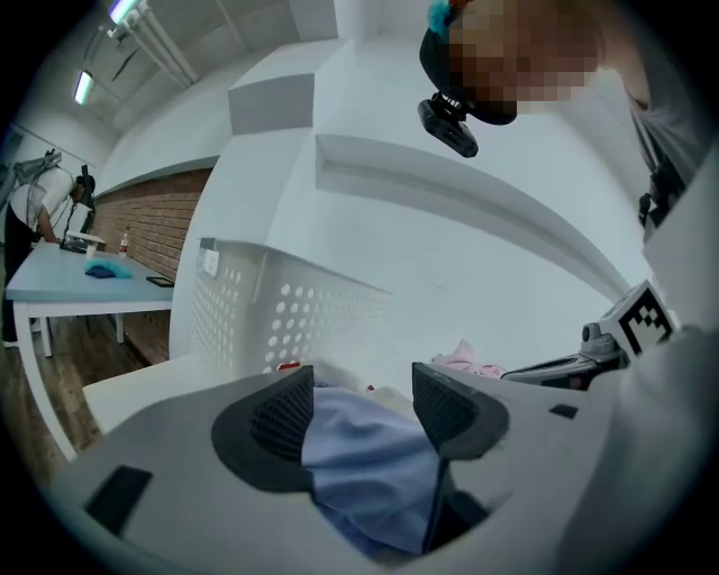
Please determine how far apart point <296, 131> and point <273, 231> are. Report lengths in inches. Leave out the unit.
15.3

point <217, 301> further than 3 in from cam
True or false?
True

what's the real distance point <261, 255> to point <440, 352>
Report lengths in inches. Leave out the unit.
26.7

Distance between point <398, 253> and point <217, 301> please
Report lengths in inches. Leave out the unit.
22.4

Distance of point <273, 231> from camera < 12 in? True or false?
False

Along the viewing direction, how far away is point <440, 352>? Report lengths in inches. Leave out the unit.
23.5

